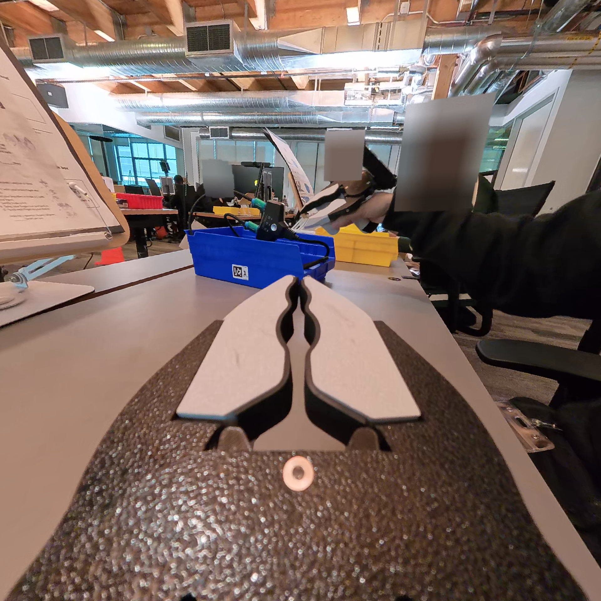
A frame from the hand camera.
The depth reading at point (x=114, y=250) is 310 cm.
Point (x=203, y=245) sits 55 cm from the camera.
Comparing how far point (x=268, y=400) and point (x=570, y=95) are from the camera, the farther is point (x=570, y=95).
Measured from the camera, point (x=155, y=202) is 214 cm away.
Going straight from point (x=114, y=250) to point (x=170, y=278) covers 328 cm.
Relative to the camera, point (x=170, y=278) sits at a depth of 56 cm.
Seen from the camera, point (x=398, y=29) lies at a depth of 286 cm.
